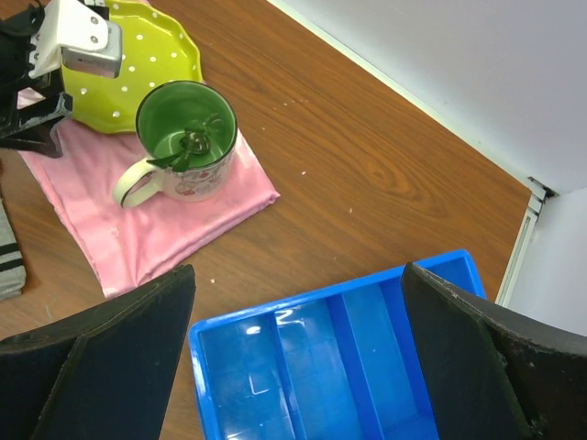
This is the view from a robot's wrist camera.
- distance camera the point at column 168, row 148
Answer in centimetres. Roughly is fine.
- 44 centimeters
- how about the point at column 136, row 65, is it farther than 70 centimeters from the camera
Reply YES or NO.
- NO
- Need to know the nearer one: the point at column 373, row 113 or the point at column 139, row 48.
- the point at column 139, row 48
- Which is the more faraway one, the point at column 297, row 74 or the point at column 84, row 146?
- the point at column 297, row 74
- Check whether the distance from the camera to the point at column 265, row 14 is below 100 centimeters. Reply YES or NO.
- YES
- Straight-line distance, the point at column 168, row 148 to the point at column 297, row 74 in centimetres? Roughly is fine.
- 24 centimeters
